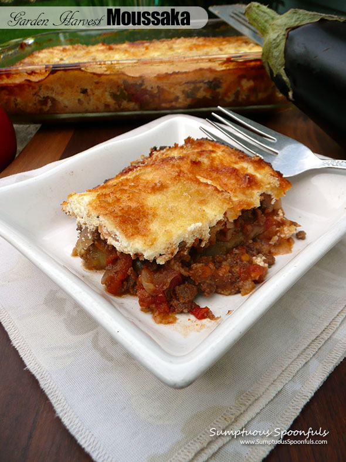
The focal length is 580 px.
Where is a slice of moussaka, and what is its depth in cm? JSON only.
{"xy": [183, 227], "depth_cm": 23.9}
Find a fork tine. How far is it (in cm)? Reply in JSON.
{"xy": [239, 143], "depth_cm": 31.0}
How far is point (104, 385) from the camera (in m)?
0.229
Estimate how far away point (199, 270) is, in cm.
24.6
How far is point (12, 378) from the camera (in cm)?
23.4
